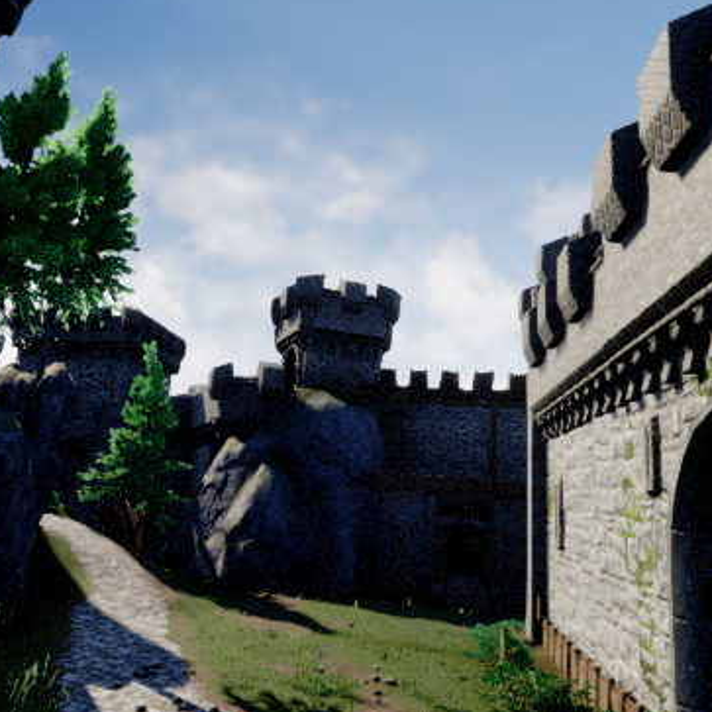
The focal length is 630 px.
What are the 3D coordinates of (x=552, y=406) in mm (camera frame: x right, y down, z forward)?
(6117, 1682, 21493)

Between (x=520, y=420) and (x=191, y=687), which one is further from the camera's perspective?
(x=520, y=420)

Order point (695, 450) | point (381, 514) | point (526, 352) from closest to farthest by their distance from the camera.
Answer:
1. point (695, 450)
2. point (526, 352)
3. point (381, 514)

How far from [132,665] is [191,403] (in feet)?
106

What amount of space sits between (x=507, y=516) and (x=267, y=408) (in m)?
13.8

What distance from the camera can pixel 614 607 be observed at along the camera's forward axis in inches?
612

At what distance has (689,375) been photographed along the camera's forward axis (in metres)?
11.8

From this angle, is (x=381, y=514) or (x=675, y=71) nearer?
(x=675, y=71)

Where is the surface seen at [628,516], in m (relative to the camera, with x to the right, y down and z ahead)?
(5.82, 3.56, 14.85)

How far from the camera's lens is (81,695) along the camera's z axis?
41.2ft

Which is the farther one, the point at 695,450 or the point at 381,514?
the point at 381,514

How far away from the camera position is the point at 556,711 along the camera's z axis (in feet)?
44.6

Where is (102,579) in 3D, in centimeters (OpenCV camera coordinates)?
(-984, 869, 2292)

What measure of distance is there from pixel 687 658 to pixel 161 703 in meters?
9.92

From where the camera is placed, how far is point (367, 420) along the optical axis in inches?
1375

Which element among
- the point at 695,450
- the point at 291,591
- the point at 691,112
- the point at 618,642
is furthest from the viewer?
the point at 291,591

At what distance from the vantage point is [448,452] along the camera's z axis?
3951cm

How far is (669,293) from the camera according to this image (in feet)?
37.3

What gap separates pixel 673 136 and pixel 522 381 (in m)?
31.3

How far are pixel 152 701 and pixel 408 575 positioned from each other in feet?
66.0

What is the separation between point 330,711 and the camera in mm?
13177

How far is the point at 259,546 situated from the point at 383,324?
16.5 m

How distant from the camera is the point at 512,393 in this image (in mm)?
40986
